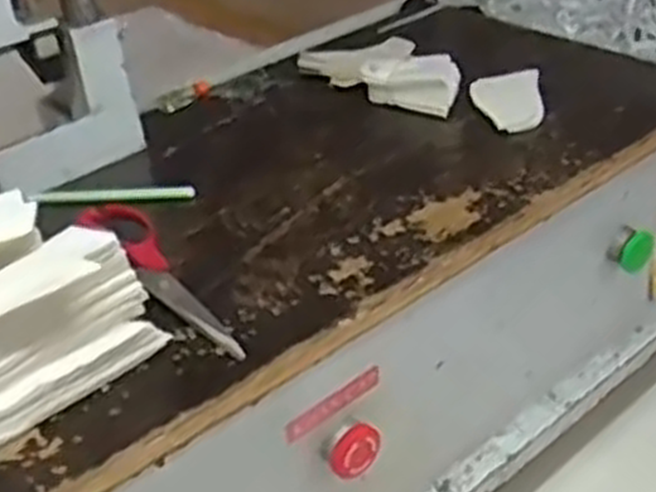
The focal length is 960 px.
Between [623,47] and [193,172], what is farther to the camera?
[623,47]

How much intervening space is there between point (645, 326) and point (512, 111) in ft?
0.827

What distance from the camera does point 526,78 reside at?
89.0 centimetres

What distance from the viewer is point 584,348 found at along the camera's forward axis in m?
0.864

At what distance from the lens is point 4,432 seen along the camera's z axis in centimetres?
57.7

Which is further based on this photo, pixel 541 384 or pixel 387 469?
pixel 541 384

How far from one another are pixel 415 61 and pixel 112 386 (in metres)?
0.474

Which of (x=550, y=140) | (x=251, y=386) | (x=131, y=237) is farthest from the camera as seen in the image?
(x=550, y=140)

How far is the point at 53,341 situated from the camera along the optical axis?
594 mm

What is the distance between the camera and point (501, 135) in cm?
83.1

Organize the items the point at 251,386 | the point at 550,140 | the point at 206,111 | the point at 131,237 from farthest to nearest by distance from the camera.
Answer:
the point at 206,111, the point at 550,140, the point at 131,237, the point at 251,386

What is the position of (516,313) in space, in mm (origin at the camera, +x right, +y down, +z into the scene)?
(152, 54, 770)

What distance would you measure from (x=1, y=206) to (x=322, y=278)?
0.700ft

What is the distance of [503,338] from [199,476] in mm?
256

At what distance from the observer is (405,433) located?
2.433 feet

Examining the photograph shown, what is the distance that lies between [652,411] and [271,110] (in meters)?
0.479

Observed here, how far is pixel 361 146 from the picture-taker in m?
0.836

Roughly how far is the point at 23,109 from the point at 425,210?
0.445m

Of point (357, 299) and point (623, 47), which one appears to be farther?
point (623, 47)

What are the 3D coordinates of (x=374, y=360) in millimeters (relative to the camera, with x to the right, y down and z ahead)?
(33, 79, 677)

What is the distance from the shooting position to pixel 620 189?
31.14 inches

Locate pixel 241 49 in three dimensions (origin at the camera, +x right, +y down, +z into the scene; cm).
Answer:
(-20.0, -45.9, 225.7)

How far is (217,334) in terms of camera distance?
0.631 metres
